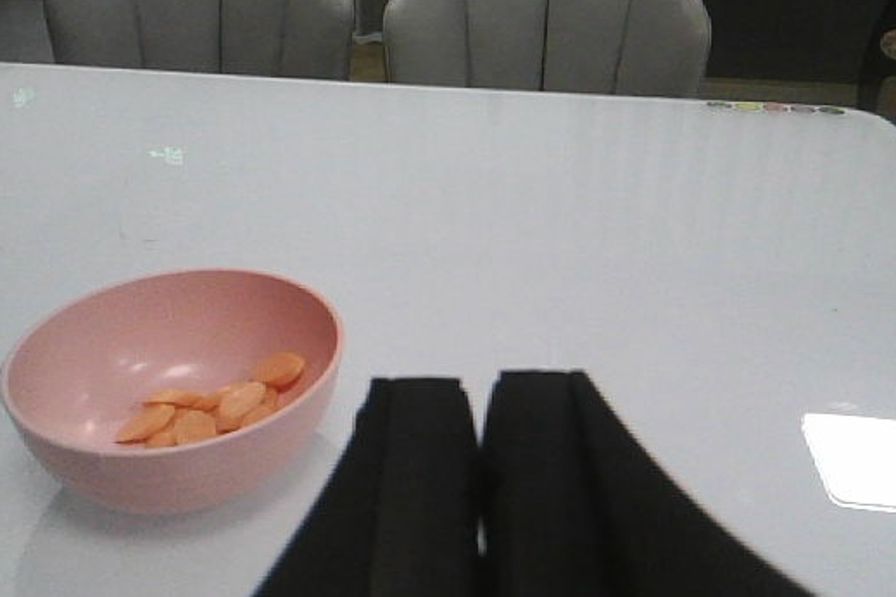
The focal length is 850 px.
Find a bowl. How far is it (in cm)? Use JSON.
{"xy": [194, 328], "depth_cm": 40.9}
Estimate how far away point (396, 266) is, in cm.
54.3
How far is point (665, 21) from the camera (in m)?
1.208
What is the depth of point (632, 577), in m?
0.073
